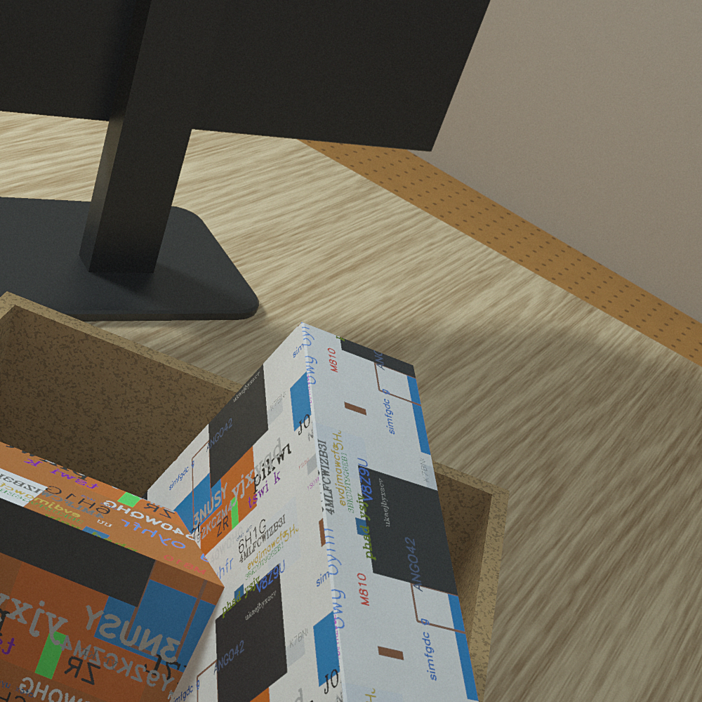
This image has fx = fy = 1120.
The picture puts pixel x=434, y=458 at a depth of 83.9 centimetres.
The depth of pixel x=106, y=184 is 84.3 centimetres.
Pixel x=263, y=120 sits 90.1 centimetres from the camera.
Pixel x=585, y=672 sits 69.9 centimetres from the camera.
